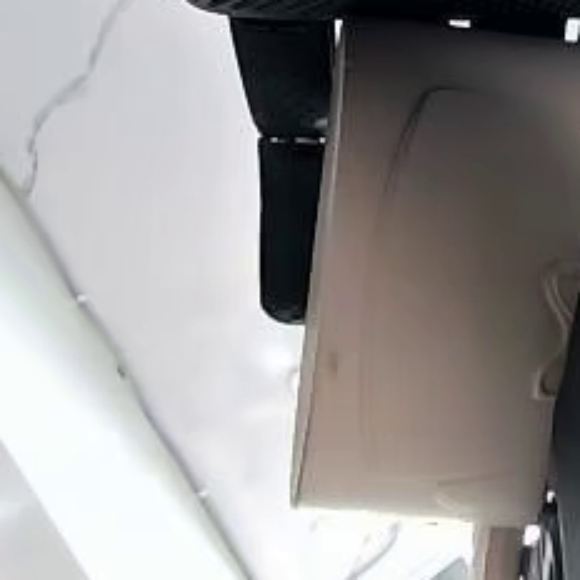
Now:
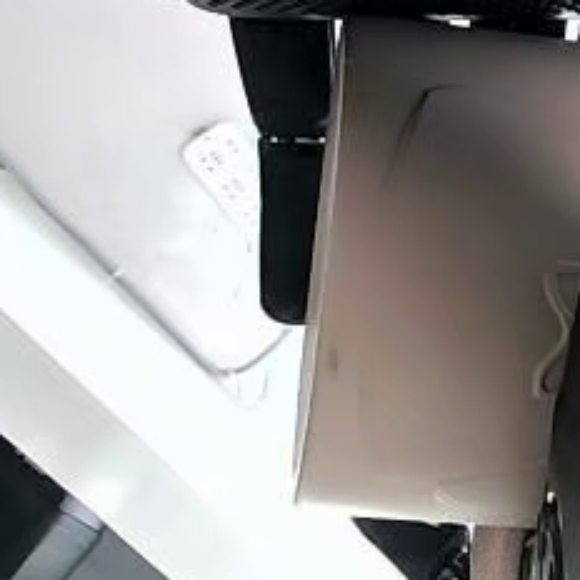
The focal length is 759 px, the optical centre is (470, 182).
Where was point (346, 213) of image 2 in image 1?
moved
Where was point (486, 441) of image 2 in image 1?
moved
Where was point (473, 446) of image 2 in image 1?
moved
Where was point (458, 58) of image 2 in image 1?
moved
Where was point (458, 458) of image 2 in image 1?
moved
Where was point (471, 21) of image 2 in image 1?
moved
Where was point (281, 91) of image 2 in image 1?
on the gripper
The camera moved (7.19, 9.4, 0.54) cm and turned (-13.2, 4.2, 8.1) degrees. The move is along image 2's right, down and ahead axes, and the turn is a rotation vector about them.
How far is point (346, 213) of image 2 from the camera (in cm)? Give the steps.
In image 1: it moved, so can't triangulate
Estimated depth ~ 8.8 cm
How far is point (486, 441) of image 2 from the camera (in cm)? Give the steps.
In image 1: it moved, so can't triangulate
Estimated depth ~ 8.9 cm
